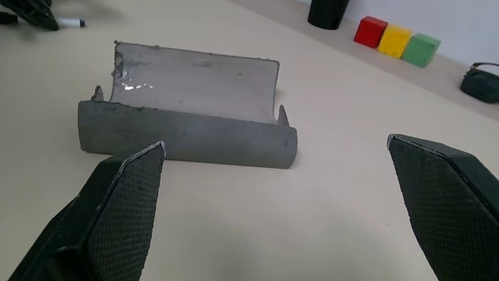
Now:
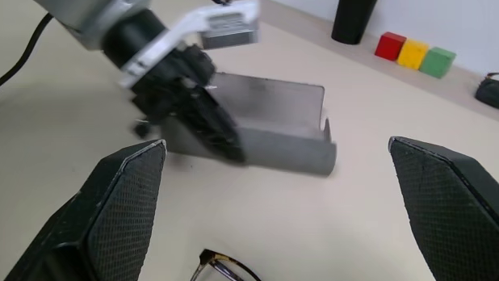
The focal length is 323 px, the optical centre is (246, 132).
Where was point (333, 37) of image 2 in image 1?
[309, 21]
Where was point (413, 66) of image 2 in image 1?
[395, 54]
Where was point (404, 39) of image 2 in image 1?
[385, 24]
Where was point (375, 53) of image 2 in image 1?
[355, 39]
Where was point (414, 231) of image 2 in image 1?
on the gripper
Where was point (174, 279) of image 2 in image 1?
out of view
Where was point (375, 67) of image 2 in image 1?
[355, 54]
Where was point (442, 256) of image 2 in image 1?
on the gripper
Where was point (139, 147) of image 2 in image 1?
on the gripper
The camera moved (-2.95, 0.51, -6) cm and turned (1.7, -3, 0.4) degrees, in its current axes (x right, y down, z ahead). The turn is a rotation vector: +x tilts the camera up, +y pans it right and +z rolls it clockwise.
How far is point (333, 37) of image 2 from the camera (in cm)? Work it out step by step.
Match in image 1: (309, 21)
Lens distortion: small
With the camera's turn undone = (309, 21) rotated by (-1.7, 3, -0.4) degrees = (325, 30)
Disparity in x = 325 - 333 = -8 px, too small to triangulate
Depth by eye: about 65.3 cm
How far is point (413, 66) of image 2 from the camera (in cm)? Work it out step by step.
Match in image 1: (395, 54)
Lens distortion: small
With the camera's turn undone = (395, 54) rotated by (-1.7, 3, -0.4) degrees = (414, 61)
Disparity in y = 61 - 66 = -5 px, too small to triangulate
Depth by eye: about 57.9 cm
